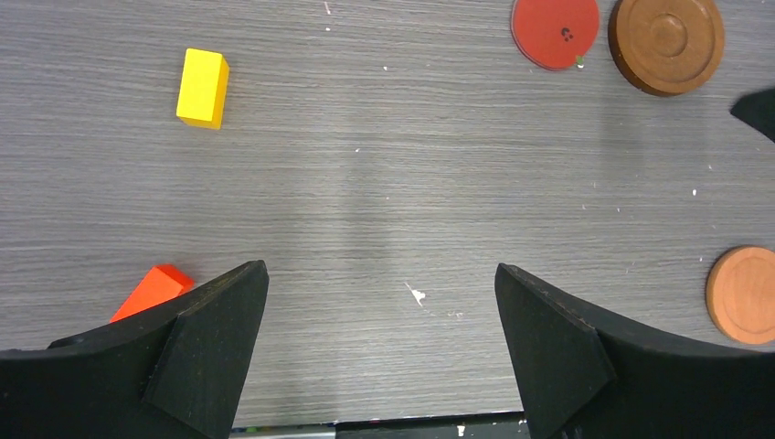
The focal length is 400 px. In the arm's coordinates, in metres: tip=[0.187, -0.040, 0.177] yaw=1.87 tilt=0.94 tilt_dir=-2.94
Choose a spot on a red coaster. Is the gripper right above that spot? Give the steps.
Red coaster: at (556, 25)
Where the gripper would land: (353, 255)
Error right in the picture: about 0.177 m
Error up in the picture: about 0.203 m
Picture right, in the arm's axes = (cos(yaw), sin(yaw)) = (cos(1.87), sin(1.87)) = (-0.295, 0.956)
Picture up, in the arm's axes = (-sin(yaw), cos(yaw)) = (-0.956, -0.295)
Move = error right * picture right + error up * picture up = 0.177 * (-0.295, 0.956) + 0.203 * (-0.956, -0.295) = (-0.246, 0.109) m
Goal = tip + move = (0.187, -0.040) + (-0.246, 0.109) = (-0.059, 0.069) m
Length of the move = sqrt((-0.246)^2 + 0.109^2) = 0.269 m
Lined up (within 0.02 m)? 0.269 >= 0.02, so no
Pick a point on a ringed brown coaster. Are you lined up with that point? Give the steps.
Ringed brown coaster: at (665, 32)
Where the gripper would land: (353, 255)
Error right in the picture: about 0.282 m
Error up in the picture: about 0.203 m
Picture right, in the arm's axes = (cos(yaw), sin(yaw)) = (cos(1.87), sin(1.87)) = (-0.295, 0.956)
Picture up, in the arm's axes = (-sin(yaw), cos(yaw)) = (-0.956, -0.295)
Move = error right * picture right + error up * picture up = 0.282 * (-0.295, 0.956) + 0.203 * (-0.956, -0.295) = (-0.277, 0.210) m
Goal = tip + move = (0.187, -0.040) + (-0.277, 0.210) = (-0.090, 0.170) m
Length of the move = sqrt((-0.277)^2 + 0.210^2) = 0.348 m
Lined up (within 0.02 m)? 0.348 >= 0.02, so no
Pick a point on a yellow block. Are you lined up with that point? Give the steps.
Yellow block: at (206, 68)
Where the gripper would land: (353, 255)
Error right in the picture: about -0.109 m
Error up in the picture: about 0.135 m
Picture right, in the arm's axes = (cos(yaw), sin(yaw)) = (cos(1.87), sin(1.87)) = (-0.295, 0.956)
Picture up, in the arm's axes = (-sin(yaw), cos(yaw)) = (-0.956, -0.295)
Move = error right * picture right + error up * picture up = -0.109 * (-0.295, 0.956) + 0.135 * (-0.956, -0.295) = (-0.097, -0.144) m
Goal = tip + move = (0.187, -0.040) + (-0.097, -0.144) = (0.090, -0.184) m
Length of the move = sqrt((-0.097)^2 + (-0.144)^2) = 0.174 m
Lined up (within 0.02 m)? 0.174 >= 0.02, so no
